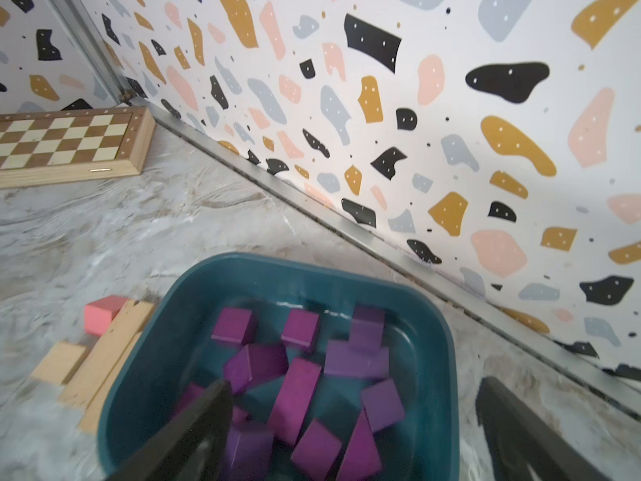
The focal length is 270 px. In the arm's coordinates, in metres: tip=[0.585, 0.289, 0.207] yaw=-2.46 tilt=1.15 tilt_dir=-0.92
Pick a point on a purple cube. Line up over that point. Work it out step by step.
Purple cube: pixel (315, 453)
Going straight down, the gripper lands at: (344, 441)
Error right in the picture ≈ -0.023 m
Error up in the picture ≈ -0.009 m
Picture right, in the arm's axes = (cos(yaw), sin(yaw)) = (cos(-2.46), sin(-2.46)) = (-0.777, -0.630)
Picture up, in the arm's axes = (-sin(yaw), cos(yaw)) = (0.630, -0.777)
Move = error right × picture right + error up × picture up = -0.023 × (-0.777, -0.630) + (-0.009) × (0.630, -0.777) = (0.012, 0.021) m
Goal = tip + move = (0.585, 0.289) + (0.012, 0.021) = (0.597, 0.310) m
Length of the move = √(0.012² + 0.021²) = 0.024 m
Already lined up (within 0.02 m)? 0.024 ≥ 0.02, so no
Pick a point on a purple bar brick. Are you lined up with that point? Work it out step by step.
Purple bar brick: pixel (296, 391)
Going straight down, the gripper lands at: (344, 441)
Error right in the picture ≈ -0.044 m
Error up in the picture ≈ 0.032 m
Picture right, in the arm's axes = (cos(yaw), sin(yaw)) = (cos(-2.46), sin(-2.46)) = (-0.777, -0.630)
Picture up, in the arm's axes = (-sin(yaw), cos(yaw)) = (0.630, -0.777)
Move = error right × picture right + error up × picture up = -0.044 × (-0.777, -0.630) + 0.032 × (0.630, -0.777) = (0.054, 0.003) m
Goal = tip + move = (0.585, 0.289) + (0.054, 0.003) = (0.639, 0.292) m
Length of the move = √(0.054² + 0.003²) = 0.054 m
Lined up (within 0.02 m)? 0.054 ≥ 0.02, so no
